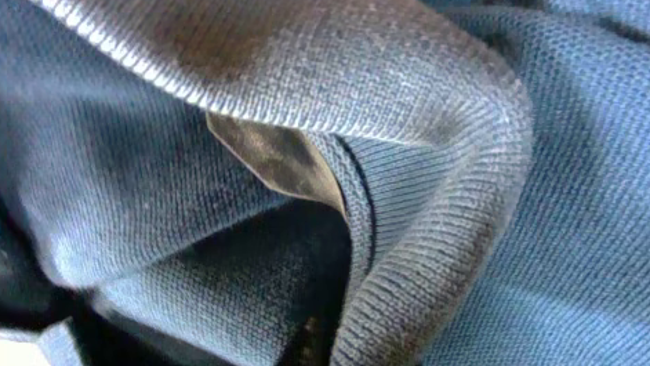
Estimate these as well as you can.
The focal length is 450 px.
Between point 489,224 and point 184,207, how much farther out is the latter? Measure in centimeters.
2.9
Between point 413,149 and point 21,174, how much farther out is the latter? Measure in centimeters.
3.1
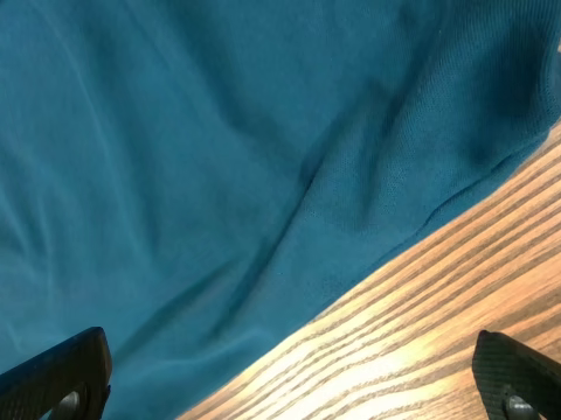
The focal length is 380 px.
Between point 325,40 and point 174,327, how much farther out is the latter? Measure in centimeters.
7.6
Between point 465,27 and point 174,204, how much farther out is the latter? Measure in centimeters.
7.1
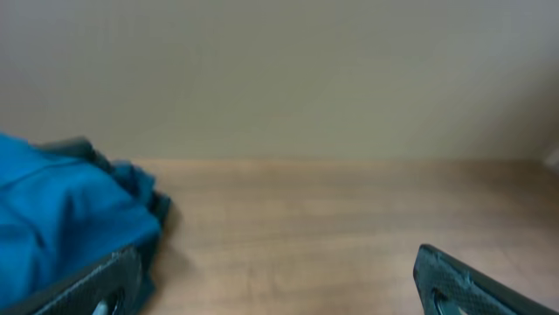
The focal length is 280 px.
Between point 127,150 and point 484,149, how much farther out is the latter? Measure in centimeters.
21.3
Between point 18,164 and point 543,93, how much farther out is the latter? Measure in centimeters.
41.1
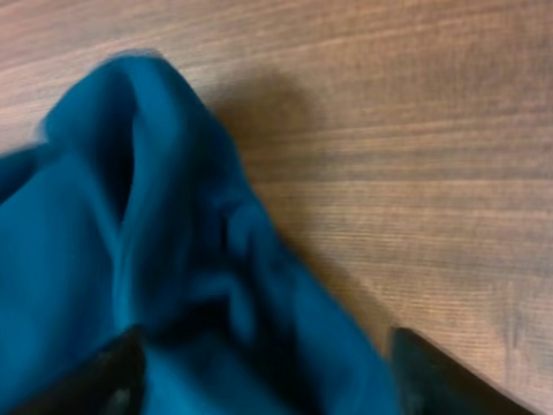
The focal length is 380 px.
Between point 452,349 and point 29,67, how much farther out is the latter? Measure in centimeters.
8.8
